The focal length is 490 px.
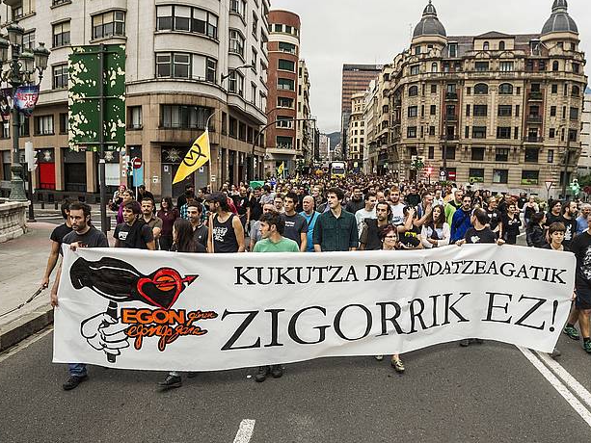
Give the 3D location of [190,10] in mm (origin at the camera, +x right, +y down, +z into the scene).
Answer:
(-6912, -13938, 32494)

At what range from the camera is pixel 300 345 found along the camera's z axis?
523 centimetres

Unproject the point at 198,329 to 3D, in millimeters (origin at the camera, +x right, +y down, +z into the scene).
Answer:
(-994, 1110, 5039)

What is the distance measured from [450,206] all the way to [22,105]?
1408cm

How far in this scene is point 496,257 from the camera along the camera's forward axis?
5963 mm

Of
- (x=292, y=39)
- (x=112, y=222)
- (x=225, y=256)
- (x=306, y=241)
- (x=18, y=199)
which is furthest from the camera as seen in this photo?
(x=292, y=39)

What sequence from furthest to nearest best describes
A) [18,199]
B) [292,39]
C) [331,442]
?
[292,39] > [18,199] > [331,442]

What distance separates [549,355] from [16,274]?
30.5 ft

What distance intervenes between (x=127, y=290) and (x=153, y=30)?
103 ft

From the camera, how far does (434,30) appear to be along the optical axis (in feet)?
233

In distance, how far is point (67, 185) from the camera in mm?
38236

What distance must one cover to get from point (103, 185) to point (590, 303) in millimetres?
7958

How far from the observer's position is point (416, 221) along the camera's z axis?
1025 centimetres

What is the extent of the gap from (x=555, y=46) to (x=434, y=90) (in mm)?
17350

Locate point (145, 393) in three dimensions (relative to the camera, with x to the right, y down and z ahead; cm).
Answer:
(-145, 167, 478)

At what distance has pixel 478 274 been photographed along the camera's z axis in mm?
5899

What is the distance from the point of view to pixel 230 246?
6.62m

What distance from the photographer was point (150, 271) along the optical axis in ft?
16.6

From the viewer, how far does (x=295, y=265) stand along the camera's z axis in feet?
17.2

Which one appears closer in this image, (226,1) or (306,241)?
(306,241)

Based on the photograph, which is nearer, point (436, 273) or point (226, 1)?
point (436, 273)

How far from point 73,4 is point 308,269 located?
37120 mm

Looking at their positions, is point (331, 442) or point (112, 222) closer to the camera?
point (331, 442)
